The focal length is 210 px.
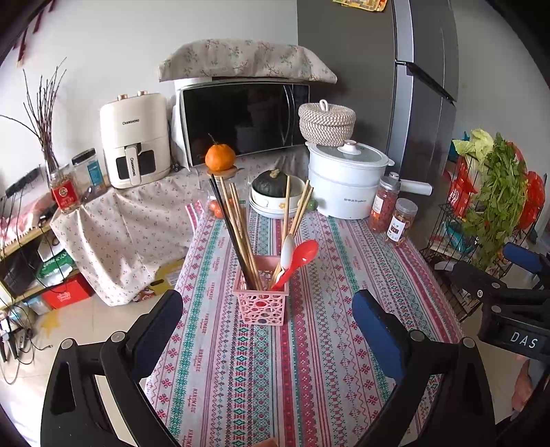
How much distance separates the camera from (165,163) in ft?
2.019

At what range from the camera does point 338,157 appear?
0.479 meters

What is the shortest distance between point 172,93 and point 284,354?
2.782 feet

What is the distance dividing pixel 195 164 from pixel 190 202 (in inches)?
5.86

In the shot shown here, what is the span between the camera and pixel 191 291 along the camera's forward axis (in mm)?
390

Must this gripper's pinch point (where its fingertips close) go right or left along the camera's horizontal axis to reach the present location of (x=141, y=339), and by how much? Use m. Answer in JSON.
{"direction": "left", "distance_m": 0.050}

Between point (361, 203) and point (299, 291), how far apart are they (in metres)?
0.298

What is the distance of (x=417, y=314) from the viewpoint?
1.054 ft

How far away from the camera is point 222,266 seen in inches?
17.49

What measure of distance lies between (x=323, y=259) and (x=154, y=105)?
0.654 meters

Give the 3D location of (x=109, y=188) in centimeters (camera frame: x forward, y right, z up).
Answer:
(54.1, -52.4, 14.4)

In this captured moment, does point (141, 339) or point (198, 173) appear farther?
point (198, 173)

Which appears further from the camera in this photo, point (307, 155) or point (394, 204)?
point (307, 155)

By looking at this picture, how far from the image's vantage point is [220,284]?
40.7 cm

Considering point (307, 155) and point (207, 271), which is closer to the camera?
point (207, 271)

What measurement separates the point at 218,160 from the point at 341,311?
45.2 centimetres

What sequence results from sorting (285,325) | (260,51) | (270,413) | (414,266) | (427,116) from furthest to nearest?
(427,116), (260,51), (414,266), (285,325), (270,413)

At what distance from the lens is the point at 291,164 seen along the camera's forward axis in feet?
2.764

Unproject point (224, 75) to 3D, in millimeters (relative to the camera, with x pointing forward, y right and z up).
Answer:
(464, -124, 438)

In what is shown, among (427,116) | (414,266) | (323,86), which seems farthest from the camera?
(323,86)

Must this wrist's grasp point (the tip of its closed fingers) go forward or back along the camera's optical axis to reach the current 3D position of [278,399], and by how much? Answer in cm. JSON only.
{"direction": "forward", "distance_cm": 10.1}

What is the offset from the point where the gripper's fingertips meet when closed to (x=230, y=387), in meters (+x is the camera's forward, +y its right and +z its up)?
(0.116, -0.056, -0.194)

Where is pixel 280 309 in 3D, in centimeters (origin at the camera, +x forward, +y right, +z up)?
(30.7, 1.8, -11.8)

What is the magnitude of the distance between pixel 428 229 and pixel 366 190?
951mm

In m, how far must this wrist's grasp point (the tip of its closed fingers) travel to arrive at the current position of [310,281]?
0.303

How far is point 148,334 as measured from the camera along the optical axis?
0.069m

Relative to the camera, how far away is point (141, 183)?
1.907 ft
